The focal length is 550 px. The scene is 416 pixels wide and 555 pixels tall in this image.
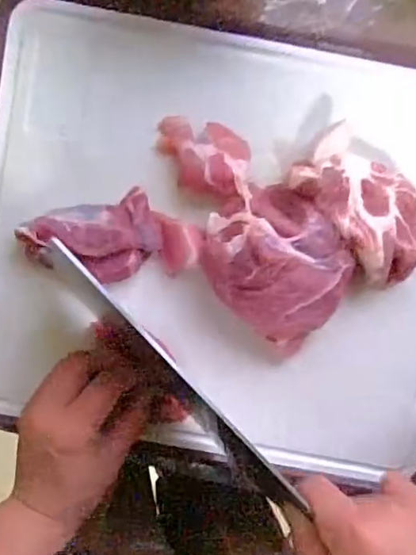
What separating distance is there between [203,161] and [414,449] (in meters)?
0.256

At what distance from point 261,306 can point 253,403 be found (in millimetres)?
81

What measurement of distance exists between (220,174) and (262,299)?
0.087 m

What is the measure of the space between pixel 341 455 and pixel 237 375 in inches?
3.94

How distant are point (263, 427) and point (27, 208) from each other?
231mm

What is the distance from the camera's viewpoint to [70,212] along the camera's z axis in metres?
0.373

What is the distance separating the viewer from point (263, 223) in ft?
1.213

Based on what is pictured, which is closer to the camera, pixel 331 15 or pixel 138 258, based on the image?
pixel 138 258

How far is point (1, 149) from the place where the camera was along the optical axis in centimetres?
39.3

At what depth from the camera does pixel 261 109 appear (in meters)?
0.408

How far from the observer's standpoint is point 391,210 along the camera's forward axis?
0.379m

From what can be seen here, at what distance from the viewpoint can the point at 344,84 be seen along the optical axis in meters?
0.419

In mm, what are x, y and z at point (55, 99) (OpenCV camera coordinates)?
(-106, -119, 398)

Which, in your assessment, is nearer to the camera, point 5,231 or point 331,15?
point 5,231

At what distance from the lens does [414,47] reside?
0.433 meters

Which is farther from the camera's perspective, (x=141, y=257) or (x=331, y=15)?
(x=331, y=15)

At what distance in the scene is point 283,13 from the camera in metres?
0.429

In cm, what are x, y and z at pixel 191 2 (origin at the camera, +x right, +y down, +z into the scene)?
(-1.4, -18.3, 41.9)

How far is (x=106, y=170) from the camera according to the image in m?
0.400

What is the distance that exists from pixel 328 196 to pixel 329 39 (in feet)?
0.418

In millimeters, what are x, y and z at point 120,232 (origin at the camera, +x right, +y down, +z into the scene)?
(-59, -28, 375)
